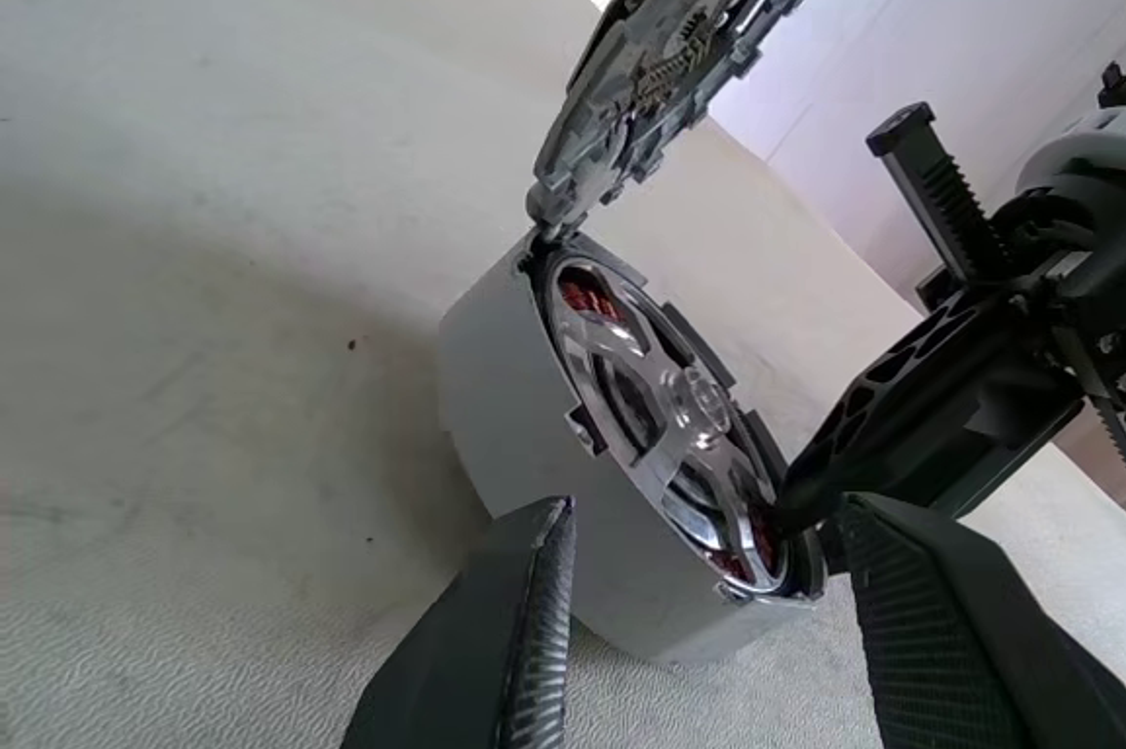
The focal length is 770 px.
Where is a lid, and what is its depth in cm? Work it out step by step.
Pixel: (664, 67)
Edge pixels: (593, 31), (692, 124)
Size in pixels = √((692 − 593)² + (124 − 31)²) = 136 px
Physical size ≈ 2.4 cm
Depth = focal length × physical size / size in pixels = 770 × 2.4 / 136 = 13.6 cm
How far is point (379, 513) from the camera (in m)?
0.14
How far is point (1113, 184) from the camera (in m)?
0.17
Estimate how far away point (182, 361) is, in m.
0.14
